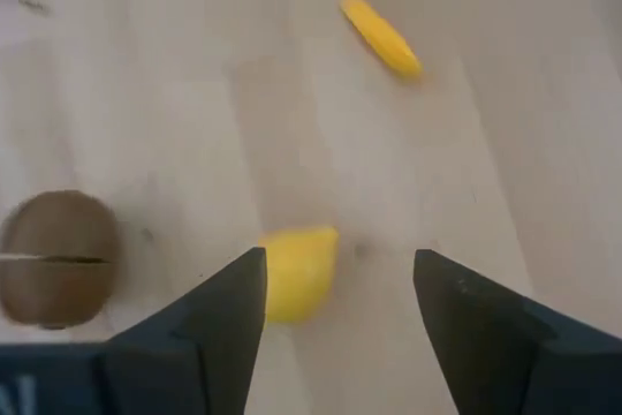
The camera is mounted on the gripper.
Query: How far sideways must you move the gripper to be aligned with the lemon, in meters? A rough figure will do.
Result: Left by 0.02 meters.
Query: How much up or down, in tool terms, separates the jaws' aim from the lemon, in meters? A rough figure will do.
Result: Down by 0.04 meters.
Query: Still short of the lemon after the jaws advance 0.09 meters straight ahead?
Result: No.
